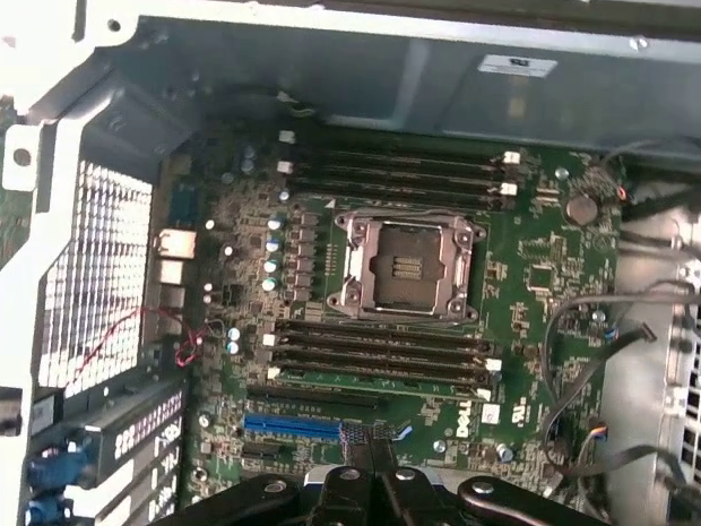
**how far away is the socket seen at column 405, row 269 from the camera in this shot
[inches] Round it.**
12 in or so.

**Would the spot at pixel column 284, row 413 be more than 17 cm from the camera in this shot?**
yes

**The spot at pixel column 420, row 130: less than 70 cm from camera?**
yes

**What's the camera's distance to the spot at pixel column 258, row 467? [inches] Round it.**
Somewhere near 12 in.

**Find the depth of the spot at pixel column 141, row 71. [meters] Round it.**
Depth: 0.20 m.

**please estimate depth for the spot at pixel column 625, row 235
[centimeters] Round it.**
About 32 cm.

